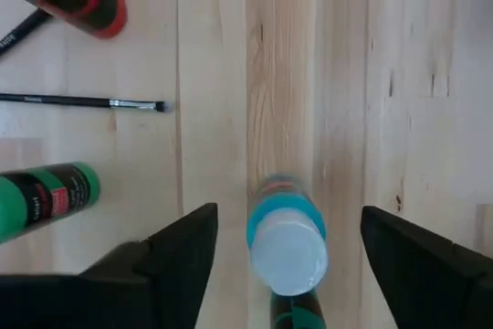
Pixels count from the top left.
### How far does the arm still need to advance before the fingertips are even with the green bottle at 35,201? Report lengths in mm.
35 mm

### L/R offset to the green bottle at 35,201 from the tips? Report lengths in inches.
Left 4.9 in

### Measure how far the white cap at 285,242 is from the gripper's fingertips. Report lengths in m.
0.010 m

